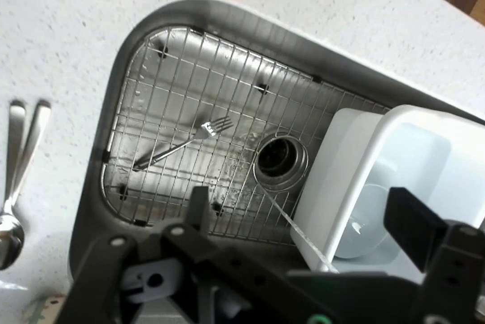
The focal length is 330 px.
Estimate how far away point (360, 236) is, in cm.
72.0
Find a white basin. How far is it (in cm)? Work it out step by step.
Pixel: (335, 158)
Edges: (315, 161), (483, 219)
Size in pixels = √((483 − 315)² + (219 − 161)²) = 178 px
Physical size ≈ 32.1 cm
Distance = focal length × physical size ÷ size in pixels = 330 × 32.1 ÷ 178 = 59.5 cm
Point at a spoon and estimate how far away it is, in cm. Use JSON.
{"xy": [4, 240], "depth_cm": 31.0}
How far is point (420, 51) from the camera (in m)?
0.406
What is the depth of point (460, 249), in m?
0.098
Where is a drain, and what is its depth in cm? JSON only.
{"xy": [279, 159], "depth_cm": 70.9}
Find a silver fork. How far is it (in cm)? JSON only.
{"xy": [207, 129], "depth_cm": 57.0}
